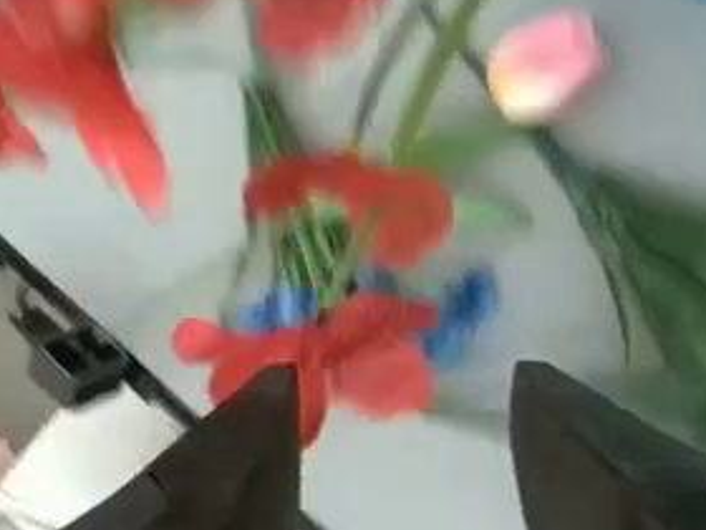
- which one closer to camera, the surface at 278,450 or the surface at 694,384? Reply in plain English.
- The surface at 278,450 is in front.
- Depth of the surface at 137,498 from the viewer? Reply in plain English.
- It's roughly 6.7 centimeters from the lens.
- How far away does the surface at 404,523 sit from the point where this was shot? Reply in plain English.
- I'd estimate 44.2 centimeters.
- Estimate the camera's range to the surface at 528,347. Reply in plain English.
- Roughly 37.8 centimeters from the viewpoint.
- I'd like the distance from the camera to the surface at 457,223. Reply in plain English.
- Looks like 38.7 centimeters.
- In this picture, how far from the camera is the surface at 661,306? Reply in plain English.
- Depth: 34.0 centimeters.
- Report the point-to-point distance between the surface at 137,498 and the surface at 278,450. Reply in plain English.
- That's roughly 1.8 centimeters.
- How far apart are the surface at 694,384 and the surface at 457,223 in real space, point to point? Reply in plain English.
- Somewhere around 12.4 centimeters.
